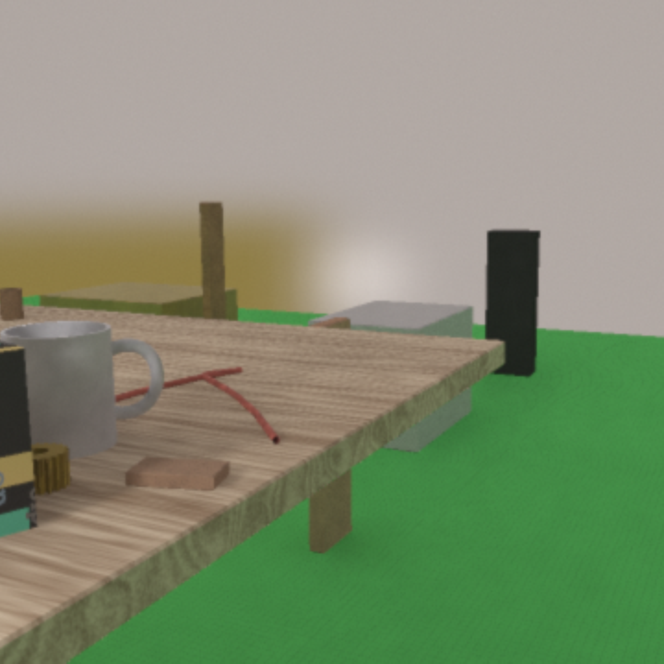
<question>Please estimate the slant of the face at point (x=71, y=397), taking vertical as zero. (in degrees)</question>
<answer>0</answer>
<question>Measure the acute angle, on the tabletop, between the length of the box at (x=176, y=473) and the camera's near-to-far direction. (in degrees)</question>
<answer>79</answer>
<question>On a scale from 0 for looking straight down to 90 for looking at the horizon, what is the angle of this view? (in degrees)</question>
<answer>80</answer>
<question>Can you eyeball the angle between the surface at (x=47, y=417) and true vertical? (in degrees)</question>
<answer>0</answer>
